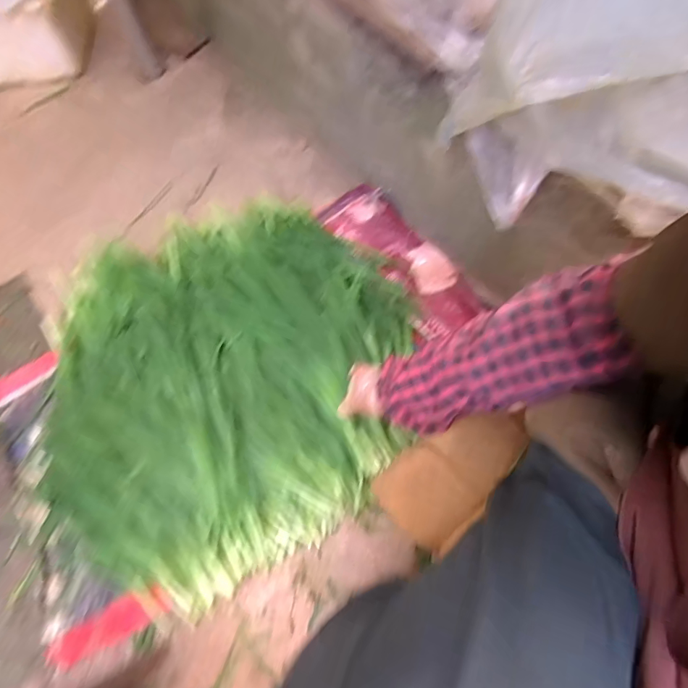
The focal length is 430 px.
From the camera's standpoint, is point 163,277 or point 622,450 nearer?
point 622,450

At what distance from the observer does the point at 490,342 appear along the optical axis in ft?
1.419

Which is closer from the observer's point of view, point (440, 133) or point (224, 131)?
point (440, 133)

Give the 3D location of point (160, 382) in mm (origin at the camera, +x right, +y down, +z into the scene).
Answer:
(-279, 59, 653)

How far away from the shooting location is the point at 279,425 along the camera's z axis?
66.6 centimetres

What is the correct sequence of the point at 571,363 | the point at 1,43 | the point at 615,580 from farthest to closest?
the point at 1,43 > the point at 571,363 > the point at 615,580

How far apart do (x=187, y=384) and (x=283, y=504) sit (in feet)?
0.777

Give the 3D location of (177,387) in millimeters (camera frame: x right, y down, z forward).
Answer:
(-254, 65, 654)

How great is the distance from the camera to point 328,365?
0.696 metres

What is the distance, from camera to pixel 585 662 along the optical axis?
26.9 centimetres

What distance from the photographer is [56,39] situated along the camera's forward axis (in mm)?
1167

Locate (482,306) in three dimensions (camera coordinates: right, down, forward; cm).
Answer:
(27.8, -7.5, 86.1)

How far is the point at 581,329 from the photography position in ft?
1.187

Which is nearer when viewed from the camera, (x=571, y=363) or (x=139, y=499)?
(x=571, y=363)

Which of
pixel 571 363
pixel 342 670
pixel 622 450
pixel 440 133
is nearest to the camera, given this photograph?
pixel 342 670

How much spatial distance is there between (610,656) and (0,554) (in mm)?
931

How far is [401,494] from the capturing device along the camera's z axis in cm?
51.3

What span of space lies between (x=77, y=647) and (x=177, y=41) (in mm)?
1607

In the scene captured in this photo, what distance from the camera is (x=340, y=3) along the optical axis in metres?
0.760

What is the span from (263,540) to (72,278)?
563 mm

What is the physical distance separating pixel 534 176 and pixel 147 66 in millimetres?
1105

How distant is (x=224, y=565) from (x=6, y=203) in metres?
1.012

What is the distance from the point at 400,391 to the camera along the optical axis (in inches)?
20.11
